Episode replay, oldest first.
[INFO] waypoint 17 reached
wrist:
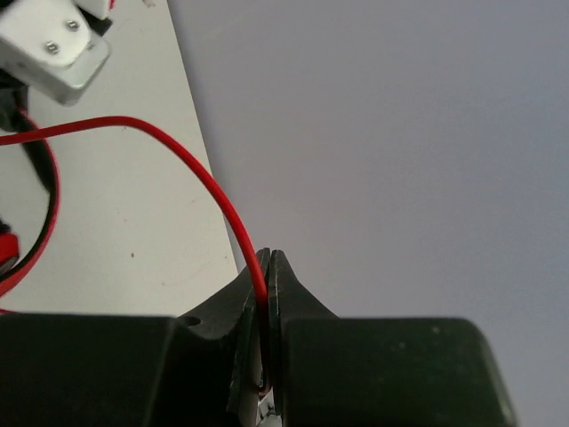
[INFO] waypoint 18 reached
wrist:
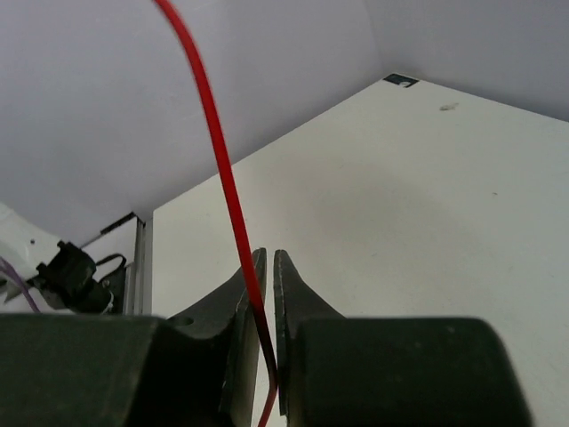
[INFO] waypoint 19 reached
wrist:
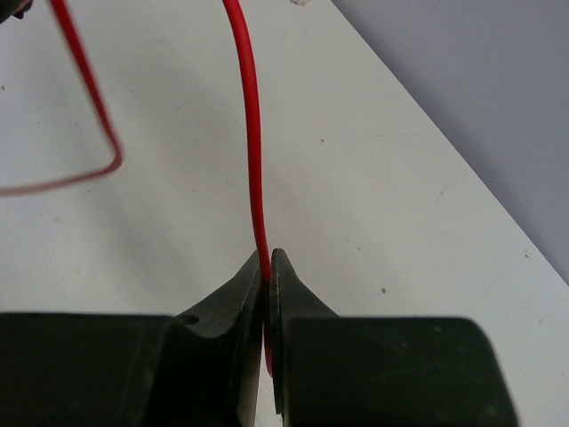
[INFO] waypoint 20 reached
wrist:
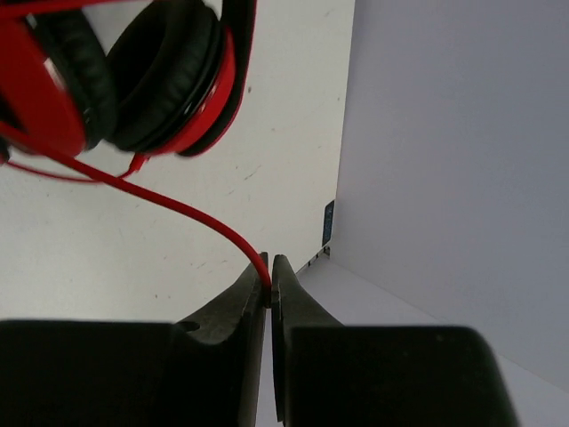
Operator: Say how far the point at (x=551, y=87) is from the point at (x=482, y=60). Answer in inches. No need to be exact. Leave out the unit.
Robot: 3
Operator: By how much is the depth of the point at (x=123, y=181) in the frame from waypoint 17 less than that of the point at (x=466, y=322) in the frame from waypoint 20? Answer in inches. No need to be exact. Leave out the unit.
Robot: 4
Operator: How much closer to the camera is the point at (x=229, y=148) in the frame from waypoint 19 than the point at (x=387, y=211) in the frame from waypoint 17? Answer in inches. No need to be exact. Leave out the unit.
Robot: 4
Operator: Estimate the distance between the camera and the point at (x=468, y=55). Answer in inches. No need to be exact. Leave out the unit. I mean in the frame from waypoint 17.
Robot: 18
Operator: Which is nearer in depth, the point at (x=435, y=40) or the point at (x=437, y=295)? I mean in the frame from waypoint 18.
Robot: point at (x=437, y=295)
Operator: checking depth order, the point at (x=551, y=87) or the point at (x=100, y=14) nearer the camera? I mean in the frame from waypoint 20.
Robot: point at (x=100, y=14)
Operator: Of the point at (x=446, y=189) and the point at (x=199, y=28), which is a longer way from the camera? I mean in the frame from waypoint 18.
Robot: point at (x=199, y=28)
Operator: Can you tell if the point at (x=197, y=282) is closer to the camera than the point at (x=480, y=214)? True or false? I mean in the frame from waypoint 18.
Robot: False
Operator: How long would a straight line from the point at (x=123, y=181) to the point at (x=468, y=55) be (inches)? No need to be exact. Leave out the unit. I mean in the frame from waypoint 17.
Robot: 21
